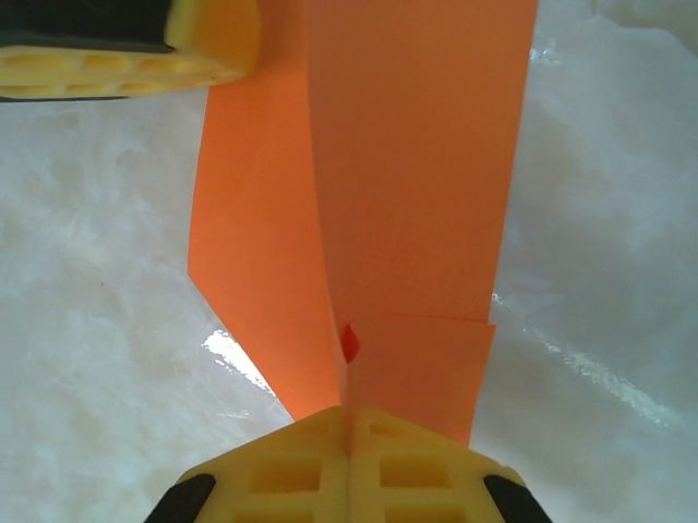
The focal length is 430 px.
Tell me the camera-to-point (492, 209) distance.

0.125 m

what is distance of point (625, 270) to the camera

0.120 m

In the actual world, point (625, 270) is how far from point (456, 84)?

0.072 m

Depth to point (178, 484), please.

0.062 m

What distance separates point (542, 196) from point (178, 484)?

0.113 m

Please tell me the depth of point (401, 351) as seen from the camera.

0.131 m

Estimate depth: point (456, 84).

0.124 m

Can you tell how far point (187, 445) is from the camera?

0.145 m

